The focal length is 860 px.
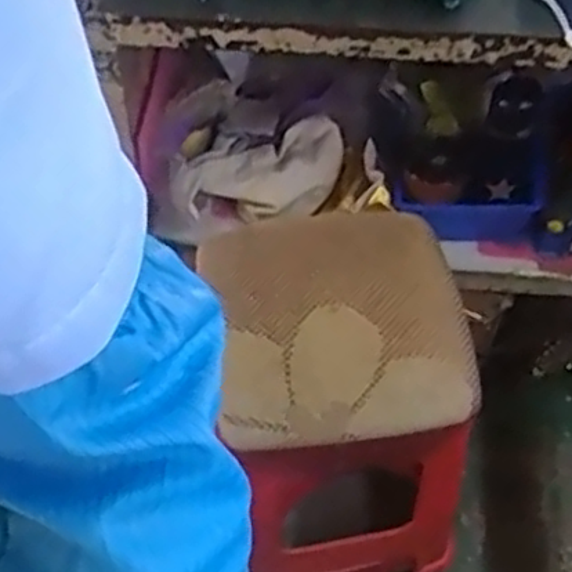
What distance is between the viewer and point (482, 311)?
4.150 feet

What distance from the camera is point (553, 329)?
143.2 centimetres

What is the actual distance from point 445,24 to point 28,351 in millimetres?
775

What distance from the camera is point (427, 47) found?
898 millimetres

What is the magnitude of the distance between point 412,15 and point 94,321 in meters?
0.73

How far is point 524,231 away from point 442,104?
210mm

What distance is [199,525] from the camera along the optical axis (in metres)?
0.32

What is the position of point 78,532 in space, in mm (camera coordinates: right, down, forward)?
(-76, 90, 307)

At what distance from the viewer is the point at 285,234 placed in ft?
3.44

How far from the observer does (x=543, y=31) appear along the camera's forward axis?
0.89m

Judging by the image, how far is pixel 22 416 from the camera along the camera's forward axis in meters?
0.28

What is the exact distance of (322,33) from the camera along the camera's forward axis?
0.90 meters

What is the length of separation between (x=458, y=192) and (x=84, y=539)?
3.030 ft

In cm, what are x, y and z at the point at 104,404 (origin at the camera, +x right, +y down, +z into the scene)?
(-6.4, 4.2, 29.9)

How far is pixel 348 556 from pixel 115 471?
87.5 cm

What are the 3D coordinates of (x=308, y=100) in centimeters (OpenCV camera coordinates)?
(3.2, -26.4, 128.3)

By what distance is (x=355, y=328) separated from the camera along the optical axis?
0.95 metres
